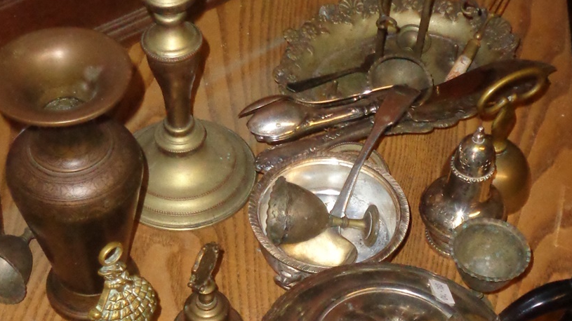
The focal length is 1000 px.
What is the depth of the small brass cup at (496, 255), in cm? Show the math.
Edges: (452, 255), (531, 255)
Physical size across the line of sight ≈ 7.2 cm
Size in the image = 531 − 452 = 79 px
Distance = focal length × physical size ÷ size in the image = 1000 × 7.2 ÷ 79 = 91.1 cm
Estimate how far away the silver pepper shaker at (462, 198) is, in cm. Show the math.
Edges: (482, 127), (444, 254)
Physical size across the line of sight ≈ 12.5 cm
Size in the image = √((482 − 444)² + (254 − 127)²) = 133 px
Distance = focal length × physical size ÷ size in the image = 1000 × 12.5 ÷ 133 = 94.0 cm
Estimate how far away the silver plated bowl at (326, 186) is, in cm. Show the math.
Edges: (254, 236), (403, 192)
Physical size across the line of sight ≈ 15.1 cm
Size in the image = √((403 − 254)² + (236 − 192)²) = 155 px
Distance = focal length × physical size ÷ size in the image = 1000 × 15.1 ÷ 155 = 97.4 cm
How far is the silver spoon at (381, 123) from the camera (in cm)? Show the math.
Edges: (400, 89), (332, 263)
Physical size across the line of sight ≈ 18.3 cm
Size in the image = √((400 − 332)² + (263 − 89)²) = 187 px
Distance = focal length × physical size ÷ size in the image = 1000 × 18.3 ÷ 187 = 97.9 cm
